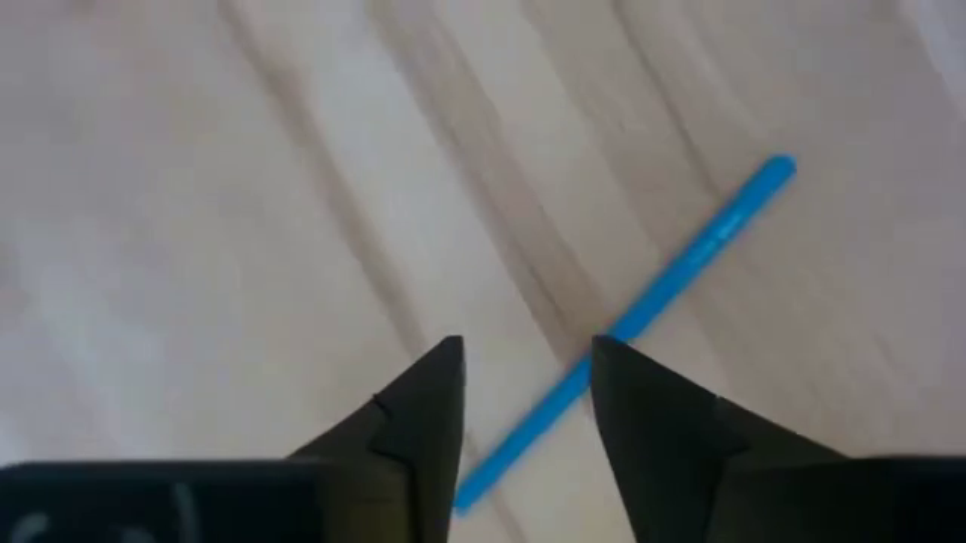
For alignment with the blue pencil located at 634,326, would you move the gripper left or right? Right
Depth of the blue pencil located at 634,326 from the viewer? 16.3 centimetres
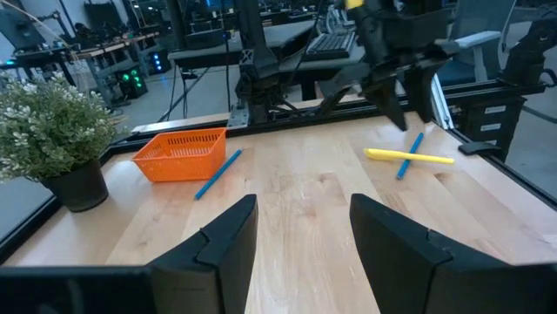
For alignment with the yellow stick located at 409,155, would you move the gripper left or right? Right
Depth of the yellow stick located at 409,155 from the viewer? 46.1 centimetres
